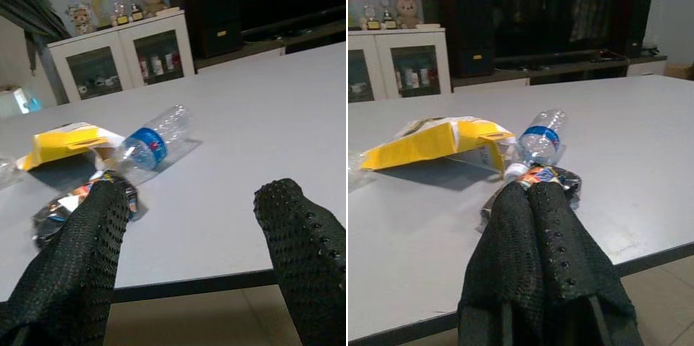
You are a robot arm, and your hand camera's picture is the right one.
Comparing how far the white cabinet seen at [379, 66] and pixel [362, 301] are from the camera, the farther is the white cabinet seen at [379, 66].
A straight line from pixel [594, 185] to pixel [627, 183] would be 4.0 centimeters long.
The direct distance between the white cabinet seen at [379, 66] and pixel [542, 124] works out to 117.5 centimeters.
